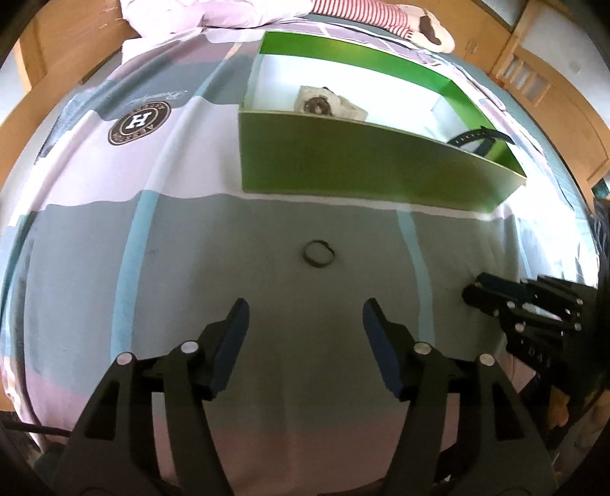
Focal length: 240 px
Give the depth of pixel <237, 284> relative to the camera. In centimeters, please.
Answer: 13.7
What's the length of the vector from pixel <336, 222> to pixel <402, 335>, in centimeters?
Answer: 10.2
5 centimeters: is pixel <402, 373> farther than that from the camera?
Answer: yes
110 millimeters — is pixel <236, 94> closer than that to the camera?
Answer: no
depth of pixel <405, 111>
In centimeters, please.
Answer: 27.1
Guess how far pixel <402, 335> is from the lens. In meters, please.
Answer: 0.083
